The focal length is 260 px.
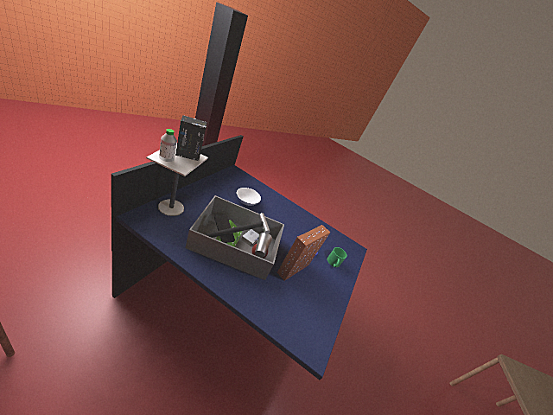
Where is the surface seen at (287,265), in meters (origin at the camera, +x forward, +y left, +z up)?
(1.232, -0.051, -0.274)

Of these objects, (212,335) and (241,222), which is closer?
(241,222)

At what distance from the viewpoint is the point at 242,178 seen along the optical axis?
1845 millimetres

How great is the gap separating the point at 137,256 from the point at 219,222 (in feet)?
2.116

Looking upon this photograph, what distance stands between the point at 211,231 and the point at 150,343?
74.2 centimetres

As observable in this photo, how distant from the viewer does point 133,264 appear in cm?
154.7

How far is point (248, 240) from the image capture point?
1.355 m

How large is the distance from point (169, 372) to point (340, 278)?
1.030 m

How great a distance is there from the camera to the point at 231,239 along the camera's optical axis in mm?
1248

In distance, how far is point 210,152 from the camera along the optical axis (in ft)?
5.209

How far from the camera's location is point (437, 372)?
1.989 metres

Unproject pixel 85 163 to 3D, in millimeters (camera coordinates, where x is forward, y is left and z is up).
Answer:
(2372, 1720, 394)

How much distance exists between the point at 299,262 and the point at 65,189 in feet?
6.548

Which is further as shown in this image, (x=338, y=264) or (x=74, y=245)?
(x=74, y=245)

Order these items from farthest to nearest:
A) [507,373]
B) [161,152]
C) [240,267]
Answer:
[507,373]
[240,267]
[161,152]

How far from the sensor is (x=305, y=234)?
1.183 meters

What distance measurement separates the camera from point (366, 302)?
2.287 m
